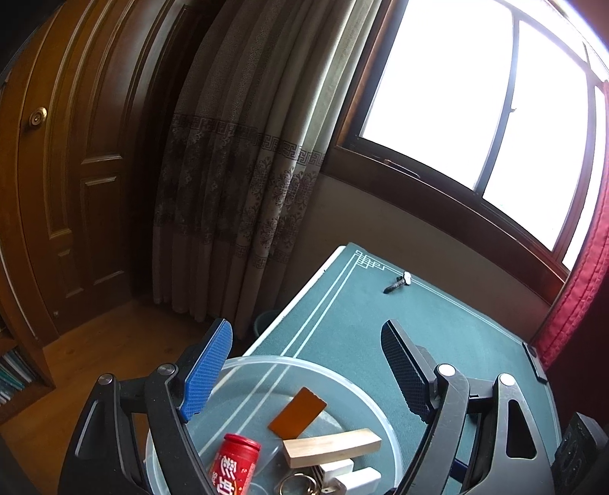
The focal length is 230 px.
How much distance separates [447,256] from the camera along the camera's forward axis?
2.248 feet

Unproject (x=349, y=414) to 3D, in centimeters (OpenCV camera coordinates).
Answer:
(4.8, 17.0, 20.9)

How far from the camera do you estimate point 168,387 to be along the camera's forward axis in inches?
2.43

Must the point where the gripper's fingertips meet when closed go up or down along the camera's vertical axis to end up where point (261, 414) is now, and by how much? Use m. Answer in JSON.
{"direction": "down", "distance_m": 0.123}

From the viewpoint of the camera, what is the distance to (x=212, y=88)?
0.577m

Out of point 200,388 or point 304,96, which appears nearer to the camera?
point 200,388

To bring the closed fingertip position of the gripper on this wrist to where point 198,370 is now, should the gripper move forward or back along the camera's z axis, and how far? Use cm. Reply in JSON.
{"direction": "back", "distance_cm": 5.5}

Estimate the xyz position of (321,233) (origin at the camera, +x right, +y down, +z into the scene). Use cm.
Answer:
(6.2, -8.8, 86.3)

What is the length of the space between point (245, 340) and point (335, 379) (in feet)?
2.969

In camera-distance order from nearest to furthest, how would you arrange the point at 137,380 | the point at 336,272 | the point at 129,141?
the point at 137,380 < the point at 336,272 < the point at 129,141

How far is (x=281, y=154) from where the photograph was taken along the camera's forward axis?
680 millimetres

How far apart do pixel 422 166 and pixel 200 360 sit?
2.832 ft

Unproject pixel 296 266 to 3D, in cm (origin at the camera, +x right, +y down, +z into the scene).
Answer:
(-3.1, 3.7, 95.1)

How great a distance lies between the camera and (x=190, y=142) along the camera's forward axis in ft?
2.150

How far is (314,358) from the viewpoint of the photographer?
0.917ft

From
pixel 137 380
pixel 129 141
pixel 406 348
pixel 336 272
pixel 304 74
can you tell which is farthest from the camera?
pixel 129 141

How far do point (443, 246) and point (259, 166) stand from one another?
2.166 ft

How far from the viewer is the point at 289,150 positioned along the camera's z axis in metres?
0.663

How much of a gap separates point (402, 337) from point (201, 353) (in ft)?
0.282

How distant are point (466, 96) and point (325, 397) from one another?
1.008m

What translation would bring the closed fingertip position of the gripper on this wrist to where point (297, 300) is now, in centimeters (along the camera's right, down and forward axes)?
(-1.0, 3.4, 24.2)

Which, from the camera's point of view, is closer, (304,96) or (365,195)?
(304,96)

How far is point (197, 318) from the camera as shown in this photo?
3.286ft

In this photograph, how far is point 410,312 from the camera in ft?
1.411

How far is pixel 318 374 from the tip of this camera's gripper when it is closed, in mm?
130

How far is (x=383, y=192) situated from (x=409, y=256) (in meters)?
0.235

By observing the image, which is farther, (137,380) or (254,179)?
(254,179)
